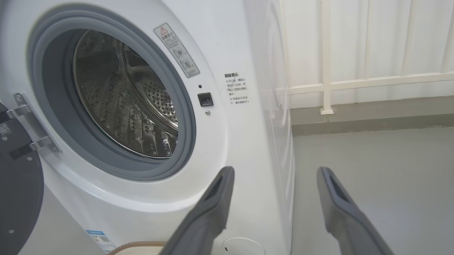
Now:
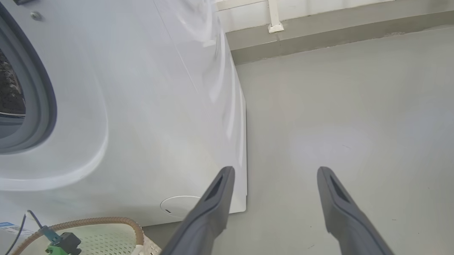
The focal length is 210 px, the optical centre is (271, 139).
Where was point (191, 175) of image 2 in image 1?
[257, 221]
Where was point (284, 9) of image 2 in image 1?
[335, 97]
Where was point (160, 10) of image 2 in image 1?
[270, 116]
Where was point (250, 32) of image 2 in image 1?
[305, 111]
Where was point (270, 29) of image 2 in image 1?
[322, 112]
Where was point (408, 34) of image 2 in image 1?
[450, 127]
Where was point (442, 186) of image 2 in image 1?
out of view
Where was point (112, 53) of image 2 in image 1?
[243, 137]
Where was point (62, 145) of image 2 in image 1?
[179, 182]
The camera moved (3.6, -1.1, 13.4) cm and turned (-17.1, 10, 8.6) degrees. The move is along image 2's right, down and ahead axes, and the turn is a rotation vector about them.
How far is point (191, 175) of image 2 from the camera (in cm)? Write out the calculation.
Match in image 1: (257, 221)
Lens distortion: small
Corrected for the turn = (257, 221) rotated by (17.1, -10, -8.6) degrees = (229, 159)
Shift in x = 229 - 191 = 38 px
Pixels from centre = 229 - 271 = -42 px
Depth = (focal length * move right - pixels from centre * move ahead) / shift = (210 * 3.6 - (-42) * 13.4) / 38 = (756 - (-562.8)) / 38 = 1318.8 / 38 = 34.7 cm
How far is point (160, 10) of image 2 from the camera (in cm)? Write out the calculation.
Match in image 1: (270, 116)
Lens distortion: too large to triangulate
Estimated depth: about 20.9 cm
